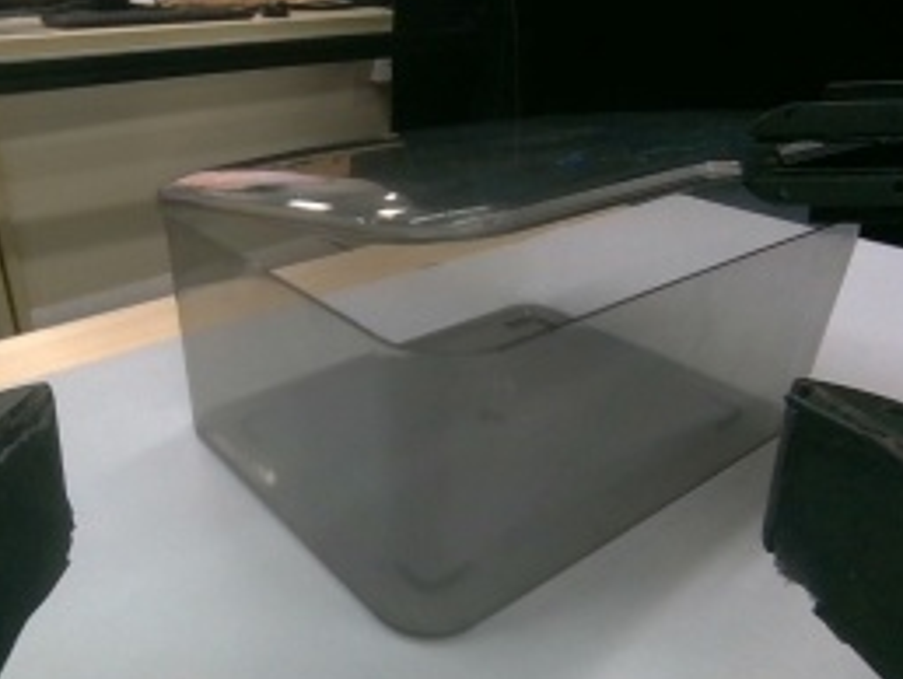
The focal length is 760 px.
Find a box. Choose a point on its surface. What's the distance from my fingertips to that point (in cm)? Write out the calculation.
Where the fingertips would meet: pixel (405, 415), depth ≈ 11.4 cm
Box: pixel (505, 316), depth ≈ 43.1 cm
Ahead = object depth − fingertip depth = 43.1 − 11.4 = 31.7 cm
Right of the fingertips ≈ 8.4 cm
Down from the fingertips ≈ -3.5 cm
Distance = √(ahead² + right² + down²) = √(31.7² + 8.4² + (-3.5)²) = 33.0 cm
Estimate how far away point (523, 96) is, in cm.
147.1
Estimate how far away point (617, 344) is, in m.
0.213
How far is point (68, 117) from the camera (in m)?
1.392
